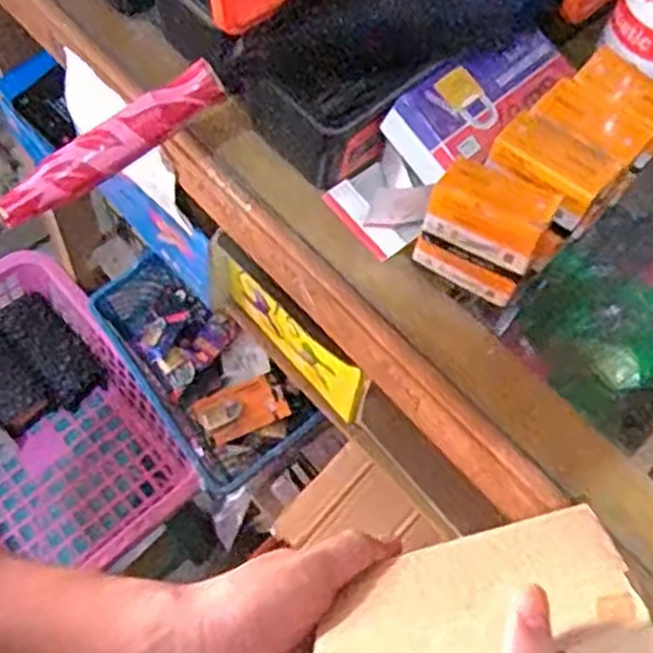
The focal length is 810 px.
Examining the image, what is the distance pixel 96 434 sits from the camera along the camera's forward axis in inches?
43.06

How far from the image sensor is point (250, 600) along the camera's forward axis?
333 millimetres

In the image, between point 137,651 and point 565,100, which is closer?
point 137,651

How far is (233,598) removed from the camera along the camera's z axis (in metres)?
0.334

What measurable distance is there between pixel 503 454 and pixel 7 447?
0.824m

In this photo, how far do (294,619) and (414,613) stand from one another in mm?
49

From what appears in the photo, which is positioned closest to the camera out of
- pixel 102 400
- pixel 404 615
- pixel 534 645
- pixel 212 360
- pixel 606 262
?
pixel 534 645

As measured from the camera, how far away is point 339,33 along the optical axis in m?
0.397

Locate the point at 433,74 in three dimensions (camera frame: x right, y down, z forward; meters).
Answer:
(0.052, -0.126, 0.406)

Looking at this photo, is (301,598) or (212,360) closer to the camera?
(301,598)

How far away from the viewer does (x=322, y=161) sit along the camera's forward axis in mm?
423

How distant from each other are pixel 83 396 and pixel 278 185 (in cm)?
73.9

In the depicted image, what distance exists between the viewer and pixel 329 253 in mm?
444

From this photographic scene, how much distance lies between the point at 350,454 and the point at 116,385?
476mm

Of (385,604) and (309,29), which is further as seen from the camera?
(309,29)

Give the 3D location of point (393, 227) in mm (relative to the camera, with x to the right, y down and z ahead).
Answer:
(34, -52, 428)

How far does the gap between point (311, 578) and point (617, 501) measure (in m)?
0.146

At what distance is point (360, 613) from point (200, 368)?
0.617 metres

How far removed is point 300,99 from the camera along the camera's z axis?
410 millimetres

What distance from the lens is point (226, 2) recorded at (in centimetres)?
39.1

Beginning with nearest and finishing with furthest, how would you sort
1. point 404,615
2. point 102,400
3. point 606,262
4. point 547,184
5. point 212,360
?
1. point 404,615
2. point 547,184
3. point 606,262
4. point 212,360
5. point 102,400

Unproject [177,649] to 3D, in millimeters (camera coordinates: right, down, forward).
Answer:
(-61, 130, 330)

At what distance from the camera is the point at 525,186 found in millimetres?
370
